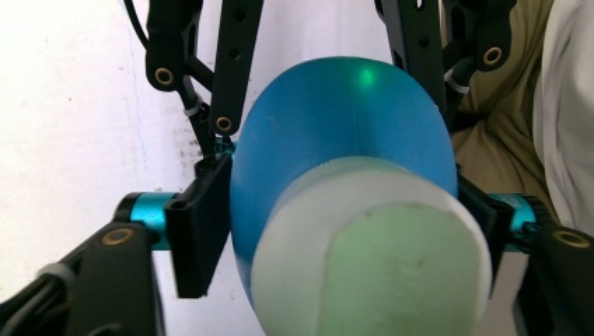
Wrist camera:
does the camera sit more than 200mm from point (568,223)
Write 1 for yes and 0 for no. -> 1
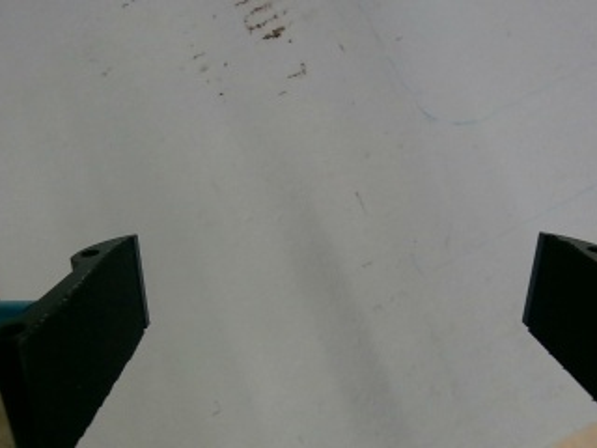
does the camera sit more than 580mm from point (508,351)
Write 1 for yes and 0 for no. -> 0
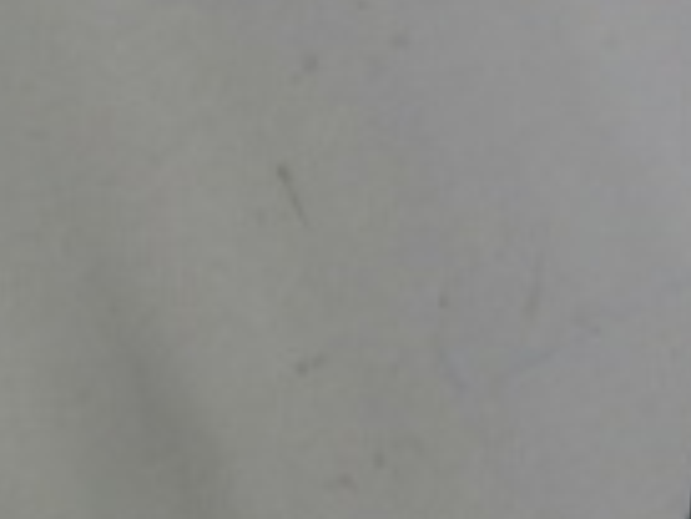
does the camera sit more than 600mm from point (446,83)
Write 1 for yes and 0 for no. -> 0
